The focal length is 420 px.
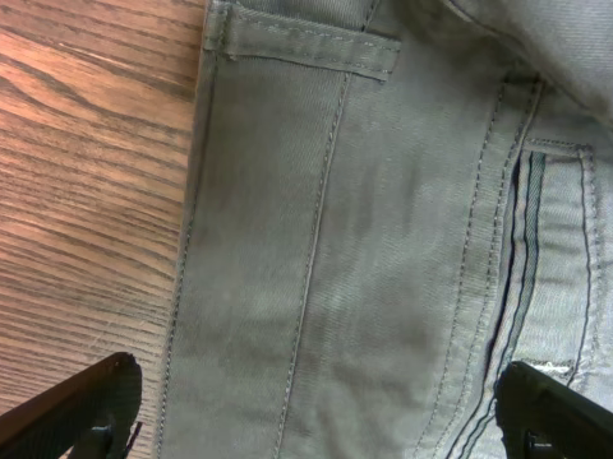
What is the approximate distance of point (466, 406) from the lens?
0.156 meters

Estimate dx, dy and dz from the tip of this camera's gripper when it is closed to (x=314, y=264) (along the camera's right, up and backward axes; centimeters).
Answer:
(0.0, 2.2, -4.8)

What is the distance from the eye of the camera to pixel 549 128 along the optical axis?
0.136 m

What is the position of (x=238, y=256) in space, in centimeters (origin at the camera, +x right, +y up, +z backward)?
(-2.3, -0.9, -14.2)

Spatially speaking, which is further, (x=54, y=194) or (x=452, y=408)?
(x=452, y=408)

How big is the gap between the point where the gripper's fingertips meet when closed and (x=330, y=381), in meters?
0.062

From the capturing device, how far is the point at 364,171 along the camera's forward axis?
13.7 centimetres

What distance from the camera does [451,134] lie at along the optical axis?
13.6cm

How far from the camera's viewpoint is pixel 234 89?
13.0cm

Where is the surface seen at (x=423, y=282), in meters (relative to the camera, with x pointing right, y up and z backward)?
(0.041, -0.019, -0.145)

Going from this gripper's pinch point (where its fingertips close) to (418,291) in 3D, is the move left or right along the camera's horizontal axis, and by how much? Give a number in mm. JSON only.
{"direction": "right", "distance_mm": 37}

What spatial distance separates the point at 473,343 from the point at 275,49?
123 mm

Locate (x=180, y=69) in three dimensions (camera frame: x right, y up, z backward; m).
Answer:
(-0.038, 0.049, -0.128)

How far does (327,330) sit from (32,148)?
4.43 inches

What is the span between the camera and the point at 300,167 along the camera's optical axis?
0.136 metres

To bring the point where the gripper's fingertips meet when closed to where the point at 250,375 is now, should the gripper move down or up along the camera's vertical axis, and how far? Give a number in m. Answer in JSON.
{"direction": "down", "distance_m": 0.019}

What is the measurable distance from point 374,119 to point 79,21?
93 millimetres

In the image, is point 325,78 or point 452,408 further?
point 452,408

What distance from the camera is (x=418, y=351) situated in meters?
0.150

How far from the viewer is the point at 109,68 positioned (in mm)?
127

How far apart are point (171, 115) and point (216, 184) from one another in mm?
25

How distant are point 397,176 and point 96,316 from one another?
11.4cm

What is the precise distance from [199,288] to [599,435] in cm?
11.7

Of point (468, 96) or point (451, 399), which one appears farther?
point (451, 399)

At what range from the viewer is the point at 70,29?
124mm
